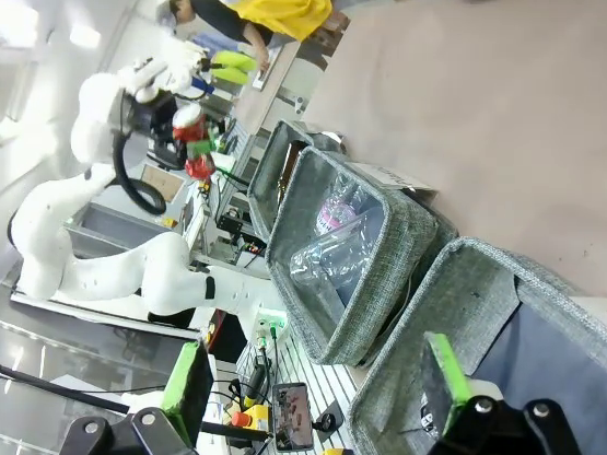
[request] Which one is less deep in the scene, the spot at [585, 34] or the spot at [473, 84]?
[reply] the spot at [585, 34]
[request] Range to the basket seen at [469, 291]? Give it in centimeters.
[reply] about 35 centimeters
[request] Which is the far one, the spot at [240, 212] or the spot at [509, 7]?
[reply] the spot at [240, 212]
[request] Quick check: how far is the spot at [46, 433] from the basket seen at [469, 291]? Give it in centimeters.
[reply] about 323 centimeters
